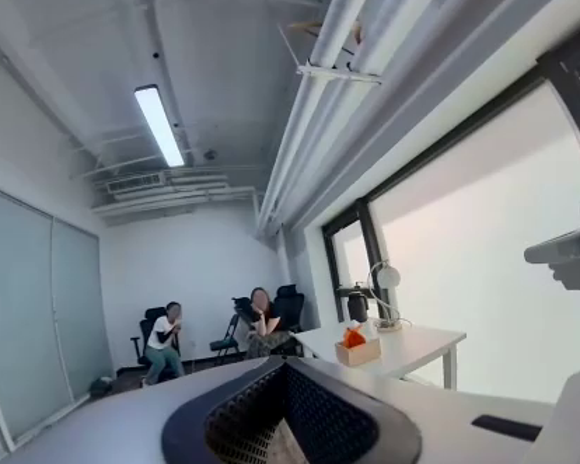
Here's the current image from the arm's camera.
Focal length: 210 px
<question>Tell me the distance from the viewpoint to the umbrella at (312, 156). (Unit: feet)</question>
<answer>I don't see the umbrella anywhere in the frame.</answer>
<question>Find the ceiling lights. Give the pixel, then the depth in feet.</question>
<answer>(160, 124), 5.8 ft</answer>
